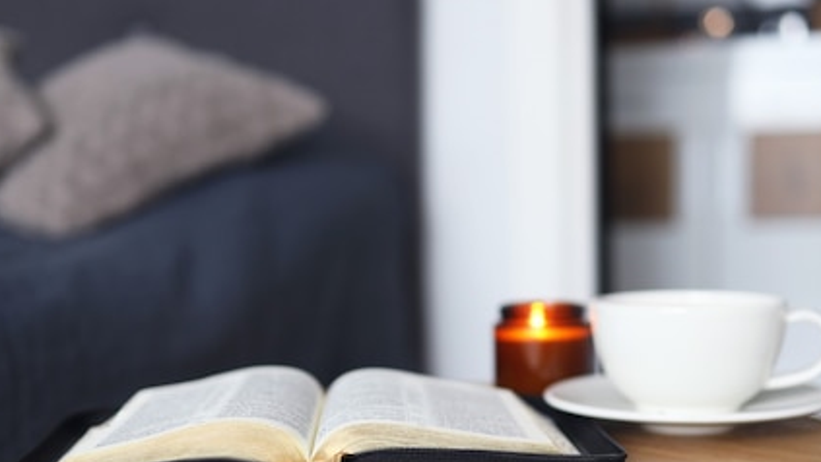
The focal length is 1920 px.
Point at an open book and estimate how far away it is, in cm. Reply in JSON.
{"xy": [303, 435], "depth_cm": 93.2}
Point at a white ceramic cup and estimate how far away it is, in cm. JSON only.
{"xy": [699, 346], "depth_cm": 100.2}
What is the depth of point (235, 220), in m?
1.61
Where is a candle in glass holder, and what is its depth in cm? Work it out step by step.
Location: (542, 344)
Opposite edges: (497, 367), (587, 323)
Size in the image = √((587 - 497)² + (367 - 323)²) = 100 px
Actual size ≈ 6.0 cm
Distance = focal length · actual size / size in the image = 1920 · 6.0 / 100 = 115.2 cm
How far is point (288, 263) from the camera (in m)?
1.65
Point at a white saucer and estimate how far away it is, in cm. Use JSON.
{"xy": [684, 422], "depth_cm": 100.9}
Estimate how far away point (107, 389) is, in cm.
133.9
